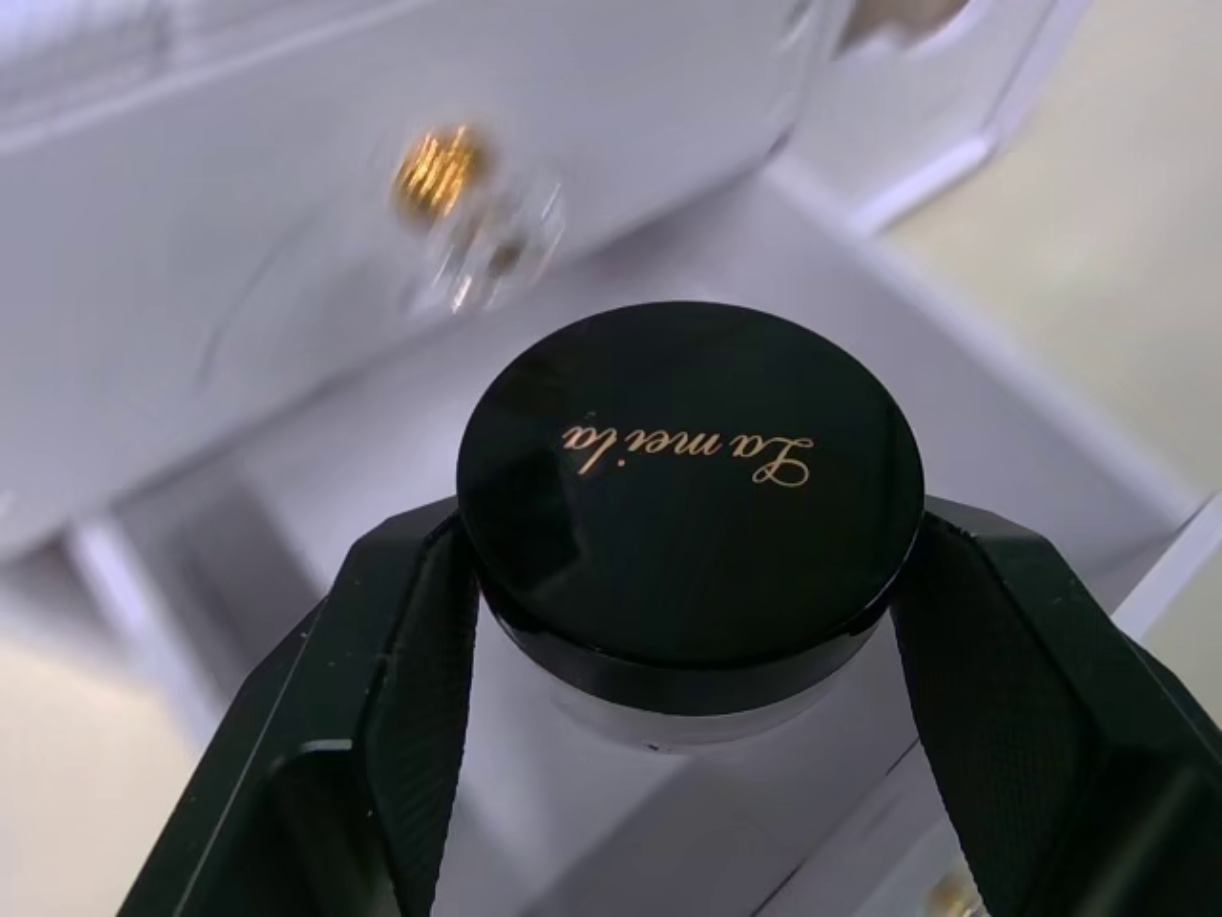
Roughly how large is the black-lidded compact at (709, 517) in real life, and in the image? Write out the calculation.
True span ≈ 4.9 cm
Endpoints: (475, 410), (883, 597)
Span in the image = sqrt((883 - 475)^2 + (597 - 410)^2) = 449 px
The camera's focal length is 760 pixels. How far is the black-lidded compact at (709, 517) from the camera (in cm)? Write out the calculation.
Depth = focal length * true span / span in the image = 760 * 4.9 / 449 = 8.3 cm
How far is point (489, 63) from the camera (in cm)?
8.8
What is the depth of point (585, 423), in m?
0.09
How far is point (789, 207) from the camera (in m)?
0.15
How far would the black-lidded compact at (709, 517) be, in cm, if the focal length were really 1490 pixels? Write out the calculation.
Depth = focal length * true span / span in the image = 1490 * 4.9 / 449 = 16.3 cm
